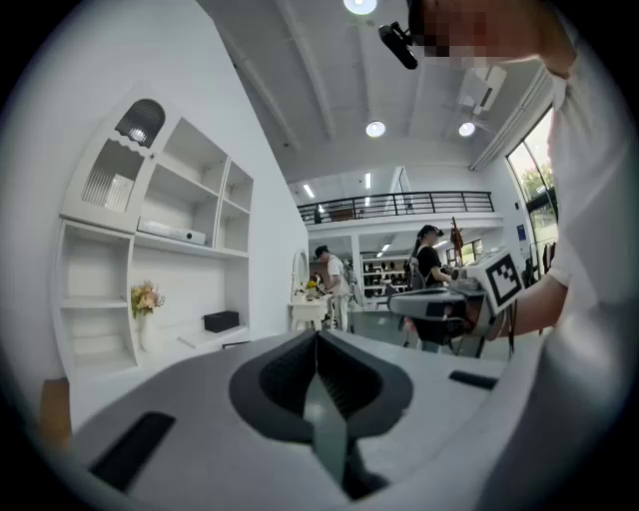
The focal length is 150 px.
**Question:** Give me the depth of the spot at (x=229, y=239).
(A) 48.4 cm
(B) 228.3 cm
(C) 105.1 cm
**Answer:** (C)

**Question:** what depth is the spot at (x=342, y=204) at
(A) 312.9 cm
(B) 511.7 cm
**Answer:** (B)

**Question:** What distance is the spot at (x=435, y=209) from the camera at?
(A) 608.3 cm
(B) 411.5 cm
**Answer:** (B)

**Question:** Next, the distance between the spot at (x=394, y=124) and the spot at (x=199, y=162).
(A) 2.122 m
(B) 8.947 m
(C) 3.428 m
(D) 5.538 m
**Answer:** (D)

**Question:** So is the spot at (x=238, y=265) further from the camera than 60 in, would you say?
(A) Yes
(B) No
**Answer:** (B)

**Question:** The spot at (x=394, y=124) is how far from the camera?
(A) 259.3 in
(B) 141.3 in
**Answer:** (B)

